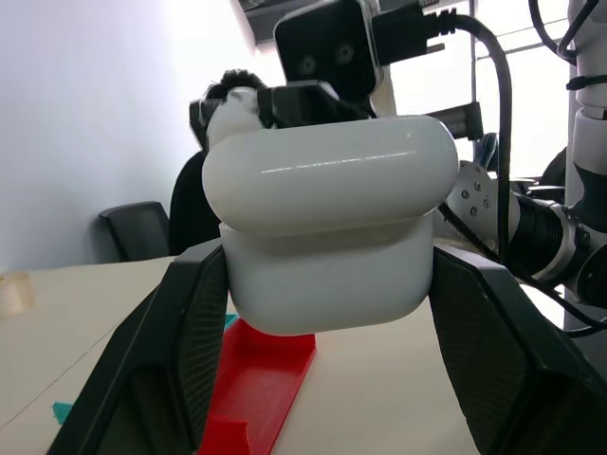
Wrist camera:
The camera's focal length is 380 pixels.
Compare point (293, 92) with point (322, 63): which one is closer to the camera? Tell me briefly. Closer: point (293, 92)
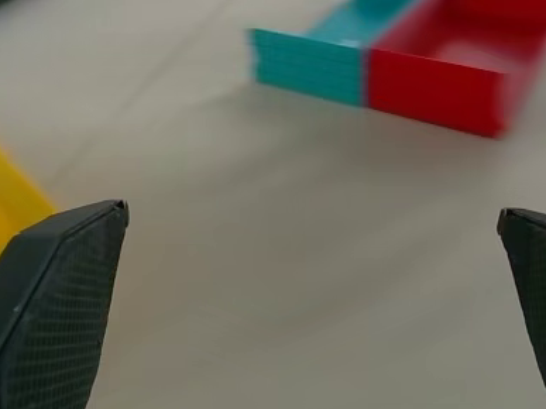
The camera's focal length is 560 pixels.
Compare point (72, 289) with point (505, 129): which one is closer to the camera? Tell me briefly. Closer: point (72, 289)
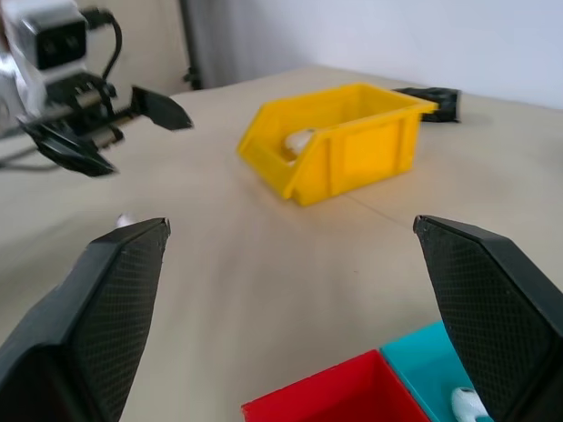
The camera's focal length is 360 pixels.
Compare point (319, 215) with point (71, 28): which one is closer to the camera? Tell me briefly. Closer: point (71, 28)
